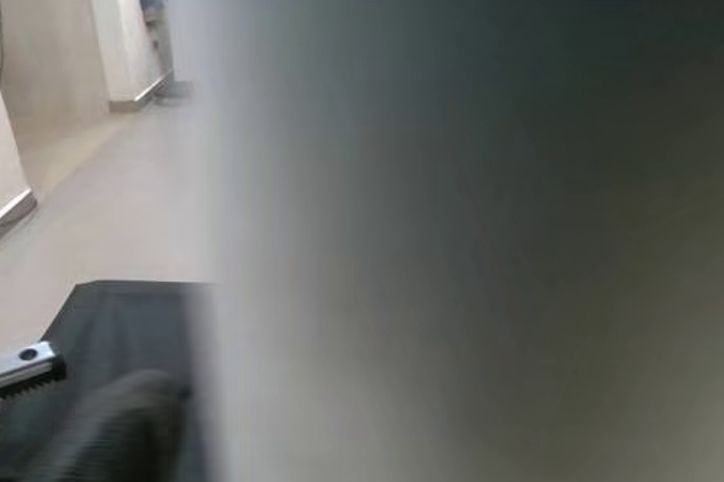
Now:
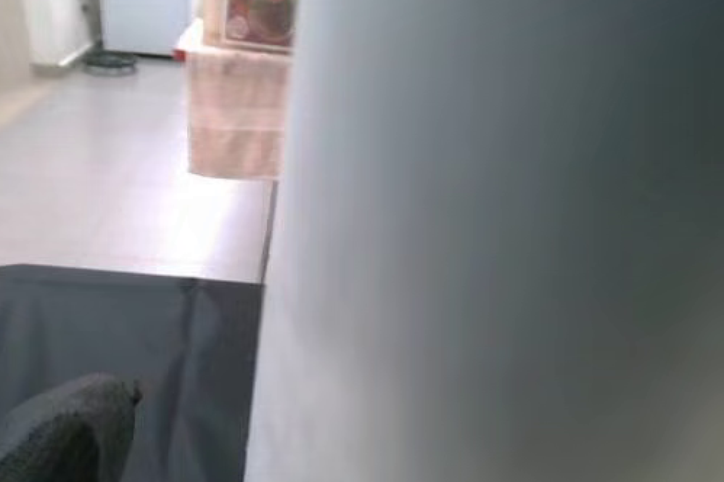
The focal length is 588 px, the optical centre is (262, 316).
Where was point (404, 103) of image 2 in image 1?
out of view
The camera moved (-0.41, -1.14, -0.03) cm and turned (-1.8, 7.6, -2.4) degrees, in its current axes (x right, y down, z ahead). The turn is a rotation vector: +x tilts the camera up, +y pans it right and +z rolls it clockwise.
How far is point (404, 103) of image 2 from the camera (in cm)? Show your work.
Match in image 1: out of view, so can't triangulate
Depth ≈ 3.4 cm
